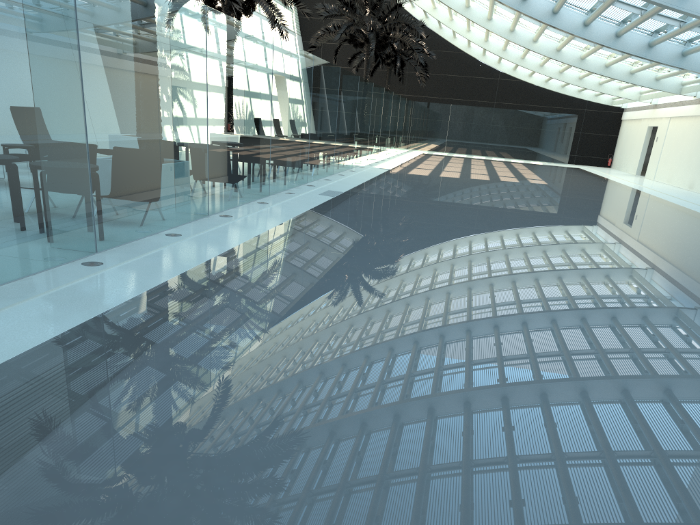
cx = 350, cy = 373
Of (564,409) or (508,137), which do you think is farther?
(508,137)

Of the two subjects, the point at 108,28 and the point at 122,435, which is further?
the point at 108,28

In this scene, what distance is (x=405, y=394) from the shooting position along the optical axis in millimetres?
3654

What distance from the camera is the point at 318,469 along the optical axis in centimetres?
279

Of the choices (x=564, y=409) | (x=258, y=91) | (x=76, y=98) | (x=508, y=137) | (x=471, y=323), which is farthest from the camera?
(x=508, y=137)

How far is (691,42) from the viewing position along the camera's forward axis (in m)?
16.8

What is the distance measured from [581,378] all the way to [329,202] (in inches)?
325

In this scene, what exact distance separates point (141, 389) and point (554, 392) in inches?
101

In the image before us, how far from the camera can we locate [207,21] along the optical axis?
25.3ft

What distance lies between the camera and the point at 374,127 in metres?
22.2

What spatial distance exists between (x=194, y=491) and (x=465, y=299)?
3.88 metres

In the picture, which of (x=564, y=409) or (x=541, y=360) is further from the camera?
(x=541, y=360)

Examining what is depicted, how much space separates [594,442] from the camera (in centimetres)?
327

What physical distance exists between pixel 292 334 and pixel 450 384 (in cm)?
129

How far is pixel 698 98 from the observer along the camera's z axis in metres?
22.3

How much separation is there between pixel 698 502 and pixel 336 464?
172 cm

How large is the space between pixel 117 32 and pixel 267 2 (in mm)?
14277

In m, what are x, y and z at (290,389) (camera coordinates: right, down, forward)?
(-0.36, 0.10, 3.57)

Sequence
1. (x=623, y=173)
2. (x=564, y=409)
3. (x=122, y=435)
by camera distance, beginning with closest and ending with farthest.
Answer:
(x=122, y=435) < (x=564, y=409) < (x=623, y=173)

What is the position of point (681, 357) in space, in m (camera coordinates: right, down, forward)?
(2.61, -0.12, 4.70)

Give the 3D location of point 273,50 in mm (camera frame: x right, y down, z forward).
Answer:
(-1318, -5588, 10306)

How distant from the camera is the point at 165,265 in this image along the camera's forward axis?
599 cm

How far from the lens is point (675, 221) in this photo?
43.1 feet
